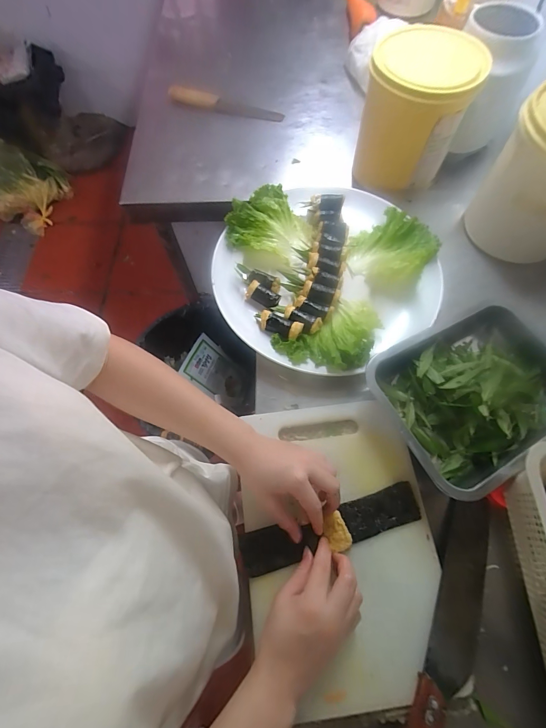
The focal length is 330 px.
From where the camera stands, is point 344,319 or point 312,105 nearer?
point 344,319

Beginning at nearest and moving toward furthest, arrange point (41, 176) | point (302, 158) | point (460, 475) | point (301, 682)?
1. point (301, 682)
2. point (460, 475)
3. point (302, 158)
4. point (41, 176)

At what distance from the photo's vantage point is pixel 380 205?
0.538 m

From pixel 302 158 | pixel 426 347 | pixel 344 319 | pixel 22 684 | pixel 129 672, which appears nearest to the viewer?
pixel 22 684

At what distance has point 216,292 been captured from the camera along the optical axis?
0.494m

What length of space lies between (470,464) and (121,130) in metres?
2.211

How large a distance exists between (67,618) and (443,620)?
0.364 meters

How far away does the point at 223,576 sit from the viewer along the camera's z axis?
32.1 centimetres

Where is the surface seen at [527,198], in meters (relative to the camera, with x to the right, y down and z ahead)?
(0.339, -0.220, 0.437)

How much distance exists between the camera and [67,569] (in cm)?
17.8

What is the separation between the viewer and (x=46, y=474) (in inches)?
7.02

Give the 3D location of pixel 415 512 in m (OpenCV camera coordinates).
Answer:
(0.166, 0.173, 0.383)

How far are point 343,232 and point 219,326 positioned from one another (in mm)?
548

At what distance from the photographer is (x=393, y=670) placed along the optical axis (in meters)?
0.332

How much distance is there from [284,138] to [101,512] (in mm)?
785

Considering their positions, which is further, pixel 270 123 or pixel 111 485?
pixel 270 123

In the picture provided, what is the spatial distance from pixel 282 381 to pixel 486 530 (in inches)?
12.04

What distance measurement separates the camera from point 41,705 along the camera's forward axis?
5.33 inches

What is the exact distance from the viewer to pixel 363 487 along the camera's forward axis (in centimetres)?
40.3

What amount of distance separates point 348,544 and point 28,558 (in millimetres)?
314

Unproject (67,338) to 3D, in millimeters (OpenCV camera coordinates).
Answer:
(-176, -22, 282)

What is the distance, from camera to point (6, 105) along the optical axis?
4.568 ft
